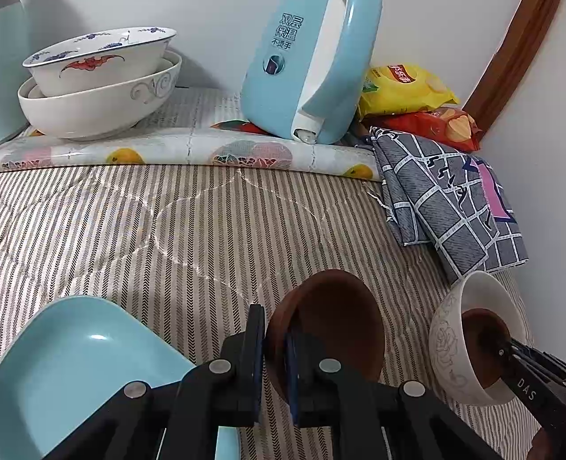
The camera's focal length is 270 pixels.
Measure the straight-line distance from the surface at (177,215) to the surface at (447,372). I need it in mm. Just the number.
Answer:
249
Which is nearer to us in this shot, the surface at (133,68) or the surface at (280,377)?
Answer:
surface at (280,377)
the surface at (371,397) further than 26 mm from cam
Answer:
yep
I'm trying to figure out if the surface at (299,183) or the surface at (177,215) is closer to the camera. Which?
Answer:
surface at (177,215)
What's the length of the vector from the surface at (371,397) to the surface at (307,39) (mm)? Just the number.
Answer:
282
